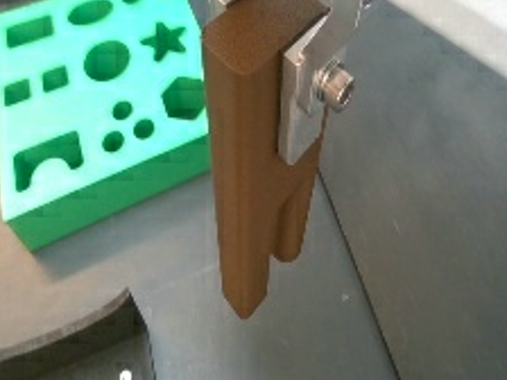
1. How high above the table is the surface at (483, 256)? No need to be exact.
Measured up from the table, the surface at (483, 256) is at 8cm.
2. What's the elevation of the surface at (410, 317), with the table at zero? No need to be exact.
The surface at (410, 317) is 3cm above the table.
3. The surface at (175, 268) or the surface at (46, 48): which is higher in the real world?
The one that's higher is the surface at (46, 48).
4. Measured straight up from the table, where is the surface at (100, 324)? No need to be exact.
Measured up from the table, the surface at (100, 324) is at 5cm.
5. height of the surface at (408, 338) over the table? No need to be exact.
Measured up from the table, the surface at (408, 338) is at 2cm.
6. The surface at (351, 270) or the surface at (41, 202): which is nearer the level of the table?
The one that's lower is the surface at (351, 270).
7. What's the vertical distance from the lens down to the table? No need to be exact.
The camera is 33cm above the table.
